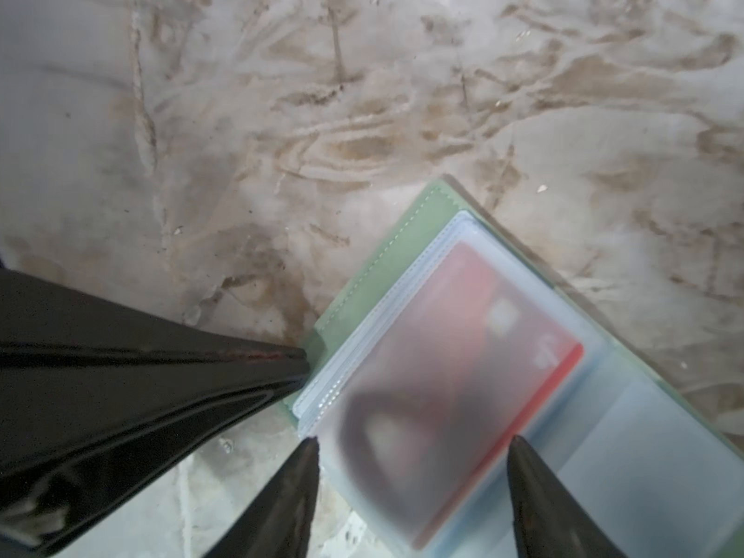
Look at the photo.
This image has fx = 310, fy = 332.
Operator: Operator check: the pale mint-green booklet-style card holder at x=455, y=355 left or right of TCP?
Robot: It's right for the pale mint-green booklet-style card holder at x=455, y=355.
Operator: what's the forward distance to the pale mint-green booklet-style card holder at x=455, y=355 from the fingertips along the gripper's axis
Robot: The pale mint-green booklet-style card holder at x=455, y=355 is 2.5 cm ahead.
